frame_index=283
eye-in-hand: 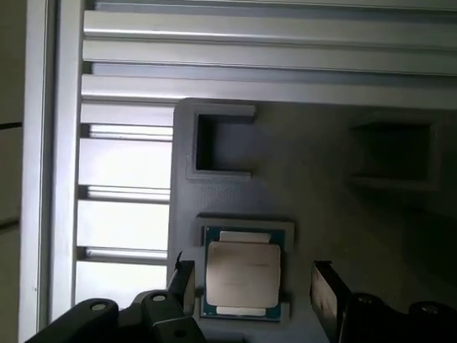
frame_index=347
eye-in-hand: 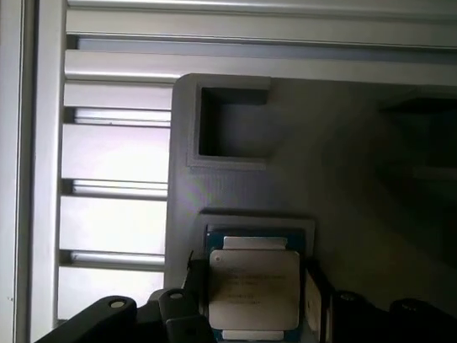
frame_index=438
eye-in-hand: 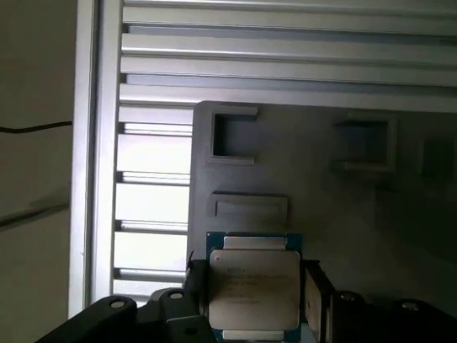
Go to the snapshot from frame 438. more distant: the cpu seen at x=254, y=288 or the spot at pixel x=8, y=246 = the spot at pixel x=8, y=246
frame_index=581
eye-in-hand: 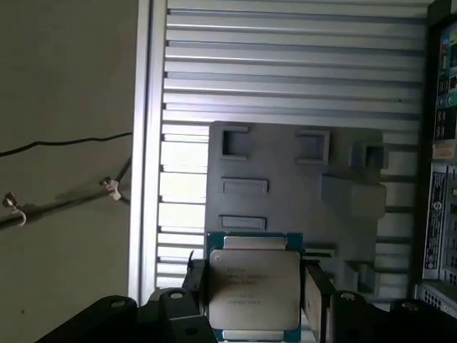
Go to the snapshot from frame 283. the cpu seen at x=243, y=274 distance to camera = 191 millimetres
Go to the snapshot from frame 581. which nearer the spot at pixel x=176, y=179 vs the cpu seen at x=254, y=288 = the cpu seen at x=254, y=288
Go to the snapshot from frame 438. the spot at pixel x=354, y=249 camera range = 261 millimetres
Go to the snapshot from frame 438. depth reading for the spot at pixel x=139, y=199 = 269 millimetres
